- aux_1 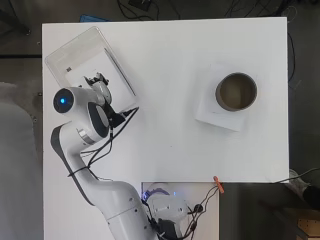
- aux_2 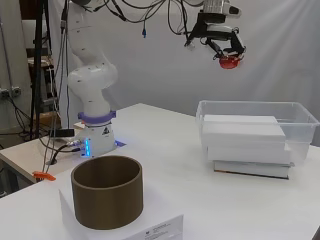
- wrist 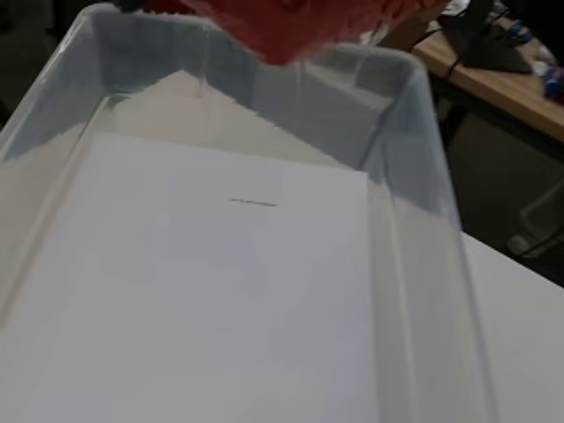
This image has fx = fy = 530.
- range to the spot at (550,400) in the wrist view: 51 cm.
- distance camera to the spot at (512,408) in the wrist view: 50 cm.
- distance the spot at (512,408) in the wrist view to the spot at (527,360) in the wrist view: 6 cm.
